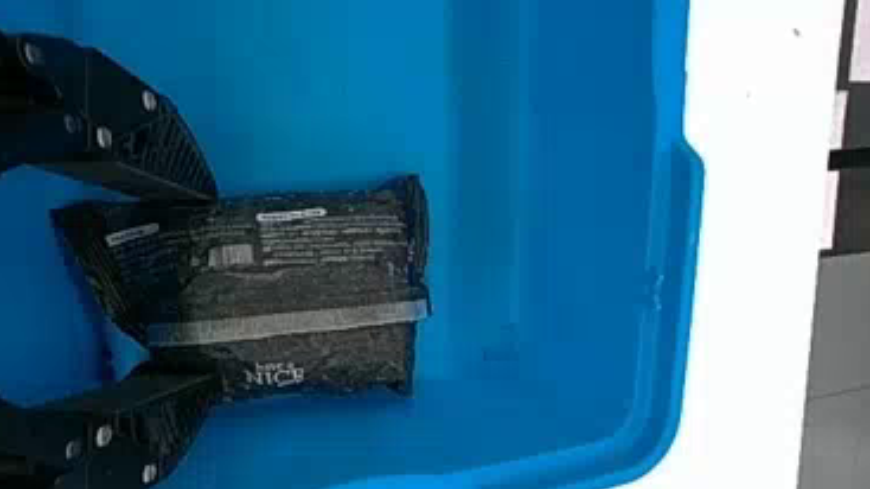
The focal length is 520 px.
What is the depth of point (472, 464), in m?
0.176
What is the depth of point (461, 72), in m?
0.222
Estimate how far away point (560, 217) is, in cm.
21.6
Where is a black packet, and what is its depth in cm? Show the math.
Location: (266, 290)
Edges: (105, 309), (424, 283)
Apparent span = sqrt((424 - 105)**2 + (309 - 283)**2) = 320 px
Actual span ~ 11.4 cm
Depth = focal length * actual span / apparent span = 520 * 11.4 / 320 = 18.5 cm
